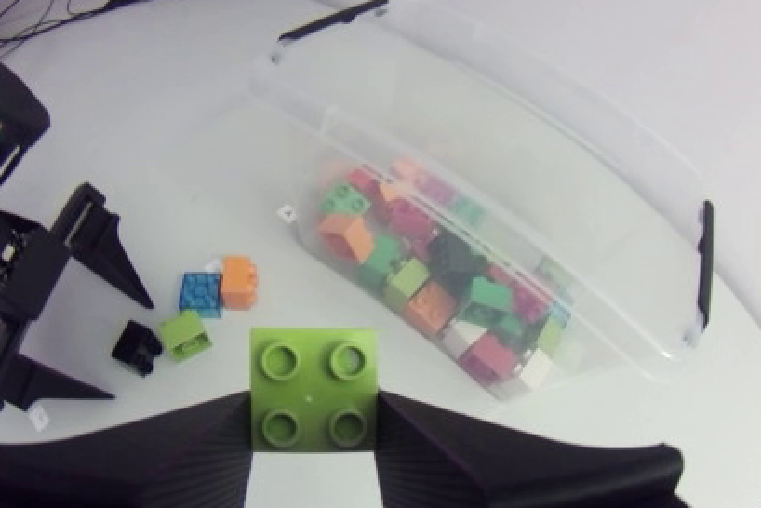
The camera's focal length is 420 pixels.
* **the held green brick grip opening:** 1.2 inches.
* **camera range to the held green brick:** 3.7 inches.
